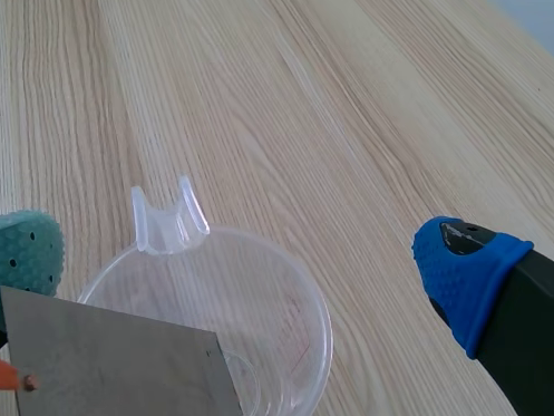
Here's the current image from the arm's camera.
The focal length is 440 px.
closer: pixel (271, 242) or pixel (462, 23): Pixel (271, 242)
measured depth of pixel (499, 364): 86 millimeters
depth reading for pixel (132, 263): 267 millimeters
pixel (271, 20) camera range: 422 millimeters
